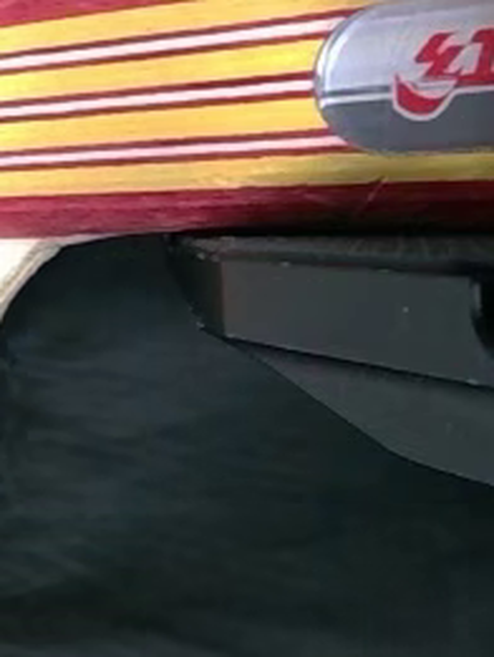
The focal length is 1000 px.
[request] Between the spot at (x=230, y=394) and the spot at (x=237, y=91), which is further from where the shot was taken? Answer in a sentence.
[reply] Of the spot at (x=237, y=91) and the spot at (x=230, y=394), the one farther from the camera is the spot at (x=230, y=394).
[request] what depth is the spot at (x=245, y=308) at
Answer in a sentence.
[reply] The range from the camera to the spot at (x=245, y=308) is 7.7cm.
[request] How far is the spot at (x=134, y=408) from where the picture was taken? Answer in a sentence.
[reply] The distance from the camera to the spot at (x=134, y=408) is 12.0cm.
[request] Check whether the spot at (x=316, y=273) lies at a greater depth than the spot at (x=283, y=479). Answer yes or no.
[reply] No
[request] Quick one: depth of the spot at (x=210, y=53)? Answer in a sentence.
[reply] The spot at (x=210, y=53) has a depth from the camera of 8.1cm.
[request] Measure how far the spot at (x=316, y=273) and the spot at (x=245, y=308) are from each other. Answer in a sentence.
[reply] A string stretched from the spot at (x=316, y=273) to the spot at (x=245, y=308) would measure 0.8cm.
